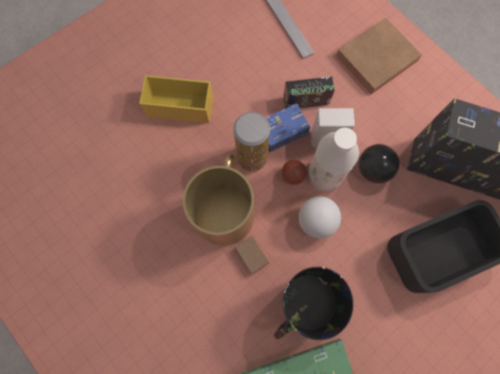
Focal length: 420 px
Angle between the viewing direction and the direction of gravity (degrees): 15°
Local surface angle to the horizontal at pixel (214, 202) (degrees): 0°
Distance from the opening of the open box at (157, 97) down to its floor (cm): 5.0 centimeters
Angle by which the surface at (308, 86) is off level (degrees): 0°
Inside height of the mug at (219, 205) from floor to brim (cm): 11.5 centimeters
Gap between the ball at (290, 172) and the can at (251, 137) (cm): 2.9 centimeters
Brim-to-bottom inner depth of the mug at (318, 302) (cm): 9.4 centimeters
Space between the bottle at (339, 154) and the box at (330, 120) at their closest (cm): 2.0 centimeters
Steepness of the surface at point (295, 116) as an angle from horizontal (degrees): 0°
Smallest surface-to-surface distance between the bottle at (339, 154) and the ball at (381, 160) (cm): 2.1 centimeters
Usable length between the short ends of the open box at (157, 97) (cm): 10.5 centimeters
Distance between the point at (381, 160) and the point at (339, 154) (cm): 11.8 centimeters
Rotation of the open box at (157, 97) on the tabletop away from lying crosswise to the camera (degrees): 6°
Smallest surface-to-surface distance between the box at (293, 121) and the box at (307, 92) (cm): 0.5 centimeters
